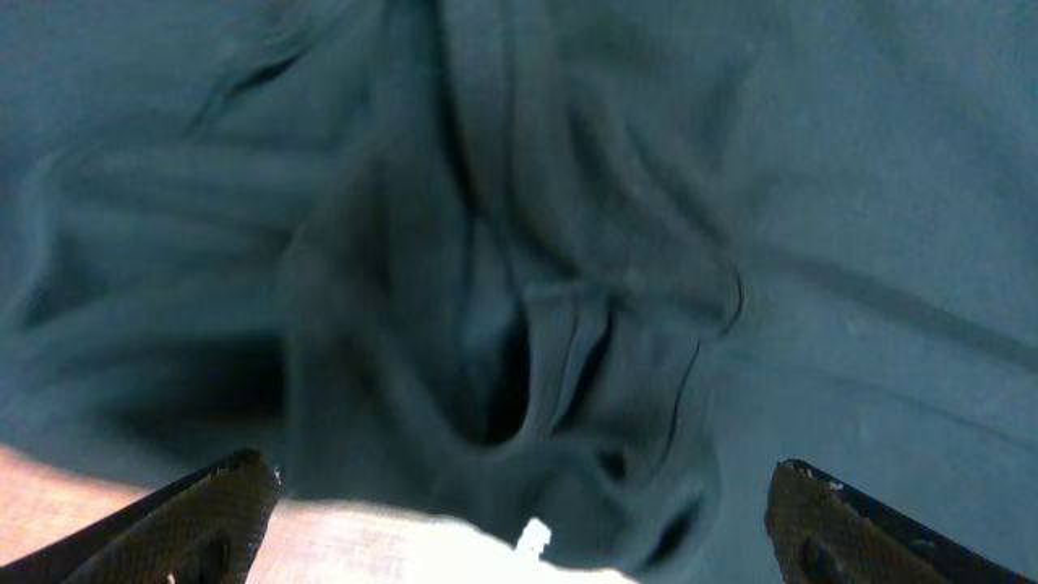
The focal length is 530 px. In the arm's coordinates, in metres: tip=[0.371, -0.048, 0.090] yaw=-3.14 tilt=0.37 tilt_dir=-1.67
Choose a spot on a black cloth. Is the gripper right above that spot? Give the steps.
Black cloth: pixel (545, 258)
Spot straight below the gripper: (506, 364)
Gap right in the image ≈ 0.013 m
Gap up in the image ≈ 0.039 m
Image right, in the arm's axes = (cos(yaw), sin(yaw)) = (cos(-3.14), sin(-3.14)) = (-1.000, -0.002)
Image up, in the arm's axes = (-sin(yaw), cos(yaw)) = (0.002, -1.000)
Move = gap right * image right + gap up * image up = 0.013 * (-1.000, -0.002) + 0.039 * (0.002, -1.000) = (-0.013, -0.039) m
Target = tip + move = (0.371, -0.048) + (-0.013, -0.039) = (0.358, -0.087) m
Distance to move = sqrt((-0.013)^2 + (-0.039)^2) = 0.041 m
Lined up (within 0.02 m)? 0.041 >= 0.02, so no
